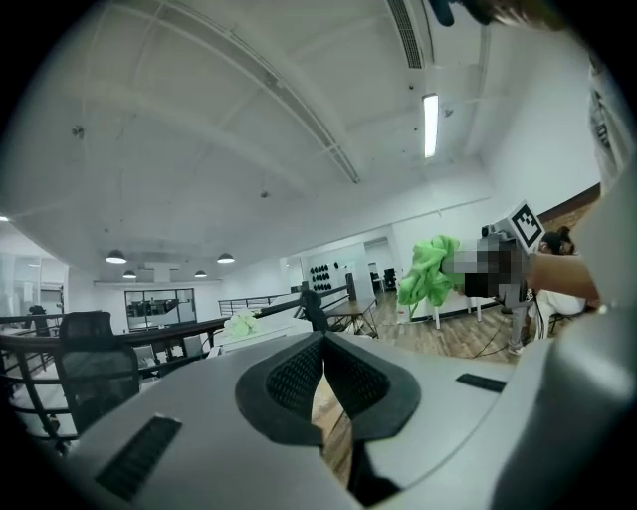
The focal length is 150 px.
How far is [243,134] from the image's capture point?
1.91 m

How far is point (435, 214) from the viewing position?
2.68 m

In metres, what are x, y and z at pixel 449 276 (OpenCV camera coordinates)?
(0.191, 0.030, 0.181)

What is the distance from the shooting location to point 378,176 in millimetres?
3223

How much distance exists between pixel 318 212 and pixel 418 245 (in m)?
3.84

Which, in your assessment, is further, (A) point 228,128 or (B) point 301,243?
(B) point 301,243

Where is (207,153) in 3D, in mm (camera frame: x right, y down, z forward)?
(-2004, -1818, 1996)

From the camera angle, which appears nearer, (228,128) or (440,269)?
(440,269)

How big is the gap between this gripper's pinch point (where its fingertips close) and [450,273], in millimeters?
197

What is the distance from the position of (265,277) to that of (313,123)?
14.852 feet

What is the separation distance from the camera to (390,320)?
318.5 centimetres

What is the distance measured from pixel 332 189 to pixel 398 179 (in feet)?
5.35

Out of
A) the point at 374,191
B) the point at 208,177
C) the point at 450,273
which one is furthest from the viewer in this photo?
the point at 374,191

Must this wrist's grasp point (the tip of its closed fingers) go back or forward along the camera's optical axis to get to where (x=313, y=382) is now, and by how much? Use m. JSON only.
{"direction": "back", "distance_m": 0.029}

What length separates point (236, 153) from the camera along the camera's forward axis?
87.18 inches

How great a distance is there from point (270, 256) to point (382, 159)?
3.98 m

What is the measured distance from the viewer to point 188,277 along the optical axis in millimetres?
4805

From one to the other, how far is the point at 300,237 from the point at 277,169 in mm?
1840

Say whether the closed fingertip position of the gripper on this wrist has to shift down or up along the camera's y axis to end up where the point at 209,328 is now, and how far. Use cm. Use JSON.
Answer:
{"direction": "down", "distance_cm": 49.5}

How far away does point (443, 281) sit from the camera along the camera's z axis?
0.608ft

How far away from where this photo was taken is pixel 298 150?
8.236ft

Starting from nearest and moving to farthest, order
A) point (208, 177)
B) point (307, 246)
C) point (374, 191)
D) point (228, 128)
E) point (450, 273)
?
1. point (450, 273)
2. point (228, 128)
3. point (208, 177)
4. point (374, 191)
5. point (307, 246)

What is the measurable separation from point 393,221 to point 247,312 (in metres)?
3.28

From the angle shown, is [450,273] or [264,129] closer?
[450,273]

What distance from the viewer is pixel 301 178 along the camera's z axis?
10.917 feet

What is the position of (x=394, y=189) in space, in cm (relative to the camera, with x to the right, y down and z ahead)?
(169.4, -150.4, 305.3)

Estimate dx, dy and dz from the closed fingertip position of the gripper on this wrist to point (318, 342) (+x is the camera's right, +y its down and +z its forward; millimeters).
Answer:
(-9, 5, -16)
